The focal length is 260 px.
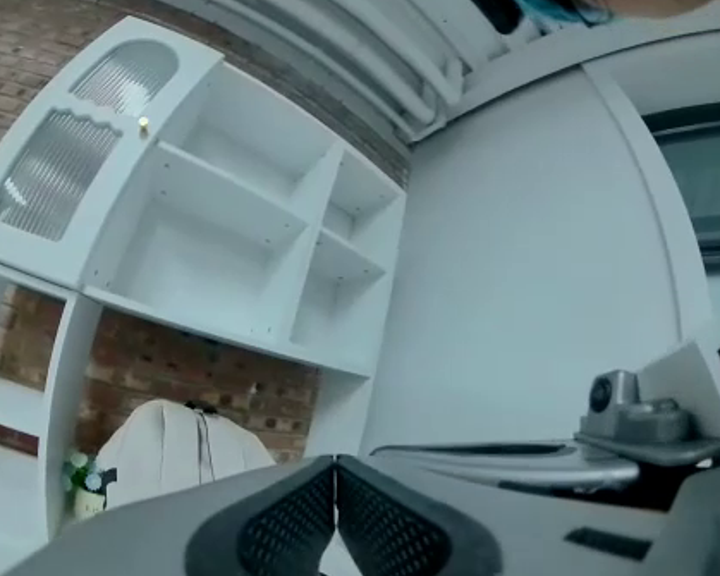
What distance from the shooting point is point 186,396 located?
60.9cm

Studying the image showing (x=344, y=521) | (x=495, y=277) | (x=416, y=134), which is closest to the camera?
(x=344, y=521)

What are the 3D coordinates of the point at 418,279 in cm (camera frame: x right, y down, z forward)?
(25.8, -4.0, 114.8)

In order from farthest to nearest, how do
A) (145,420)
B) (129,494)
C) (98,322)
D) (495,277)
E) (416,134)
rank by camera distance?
(416,134) → (495,277) → (98,322) → (145,420) → (129,494)

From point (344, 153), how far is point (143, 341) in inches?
31.60

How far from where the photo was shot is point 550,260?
2.483ft

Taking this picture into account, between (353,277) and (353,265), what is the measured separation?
3.48 inches

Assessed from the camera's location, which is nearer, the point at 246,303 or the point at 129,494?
the point at 129,494

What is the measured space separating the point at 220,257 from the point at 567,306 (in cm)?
102.0

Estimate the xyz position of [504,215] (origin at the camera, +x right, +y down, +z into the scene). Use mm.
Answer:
(556, -289, 953)

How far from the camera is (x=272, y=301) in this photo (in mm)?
621

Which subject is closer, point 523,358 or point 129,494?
point 129,494

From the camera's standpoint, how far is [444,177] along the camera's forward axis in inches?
51.09

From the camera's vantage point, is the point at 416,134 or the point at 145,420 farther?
the point at 416,134

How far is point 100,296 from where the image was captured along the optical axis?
0.320m

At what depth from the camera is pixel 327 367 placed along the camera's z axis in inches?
24.27

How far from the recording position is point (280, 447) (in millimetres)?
765

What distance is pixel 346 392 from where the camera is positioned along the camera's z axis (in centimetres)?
74.6

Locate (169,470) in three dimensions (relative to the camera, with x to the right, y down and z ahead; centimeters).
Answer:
(-30.3, 28.2, 28.5)

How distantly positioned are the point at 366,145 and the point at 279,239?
913mm

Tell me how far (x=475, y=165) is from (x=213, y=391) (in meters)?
1.419

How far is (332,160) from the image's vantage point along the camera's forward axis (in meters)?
0.726

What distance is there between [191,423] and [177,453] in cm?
7.2
